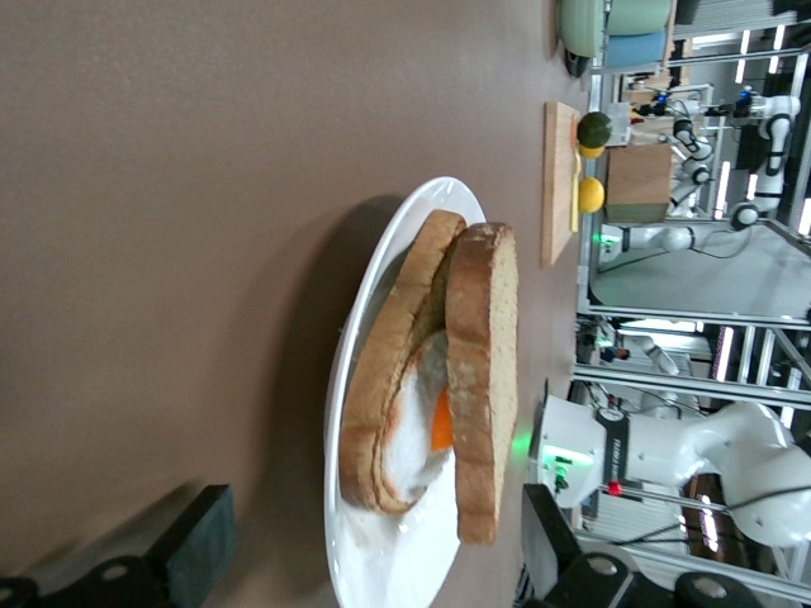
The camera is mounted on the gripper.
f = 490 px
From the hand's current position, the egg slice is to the right.
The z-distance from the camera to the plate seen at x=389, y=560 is 23.4 cm.
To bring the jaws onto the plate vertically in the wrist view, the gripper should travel 6.4 cm down.
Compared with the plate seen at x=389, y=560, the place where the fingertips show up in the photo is higher.
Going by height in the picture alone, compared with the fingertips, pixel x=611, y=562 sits lower.
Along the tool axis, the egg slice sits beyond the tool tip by 6.0 cm.
